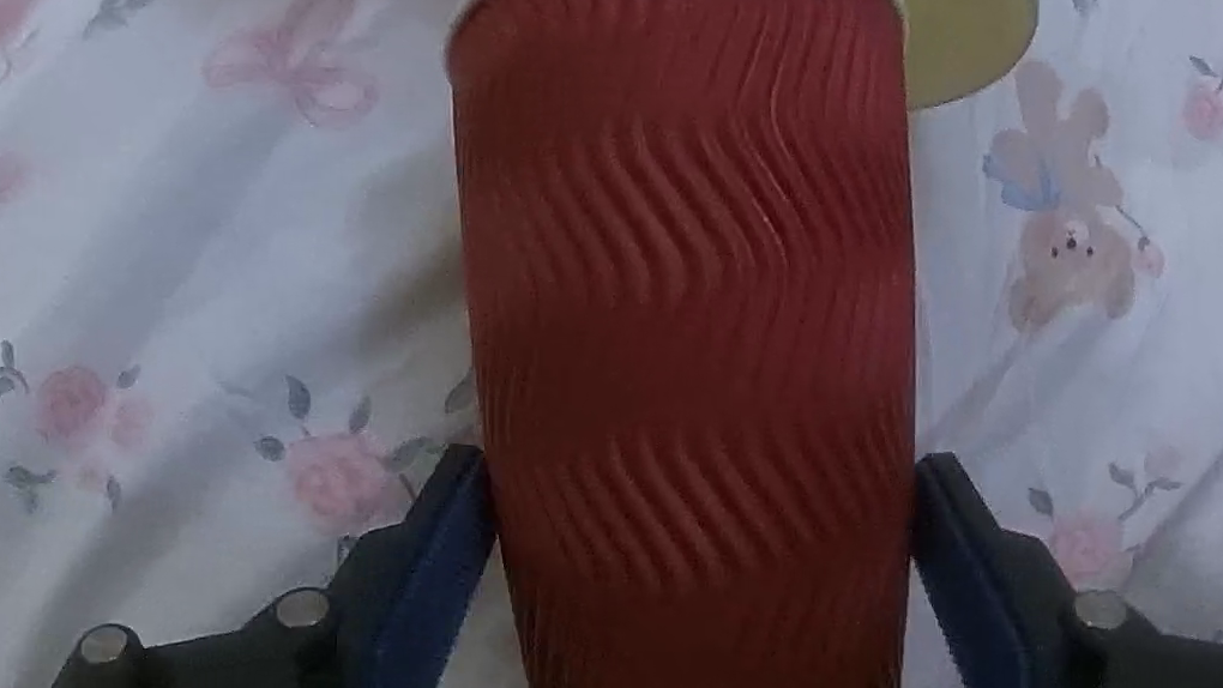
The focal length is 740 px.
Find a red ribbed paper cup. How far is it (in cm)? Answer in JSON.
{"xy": [678, 90], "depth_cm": 9.3}
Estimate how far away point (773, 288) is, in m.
0.093
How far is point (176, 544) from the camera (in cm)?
12.1
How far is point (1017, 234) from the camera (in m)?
0.176
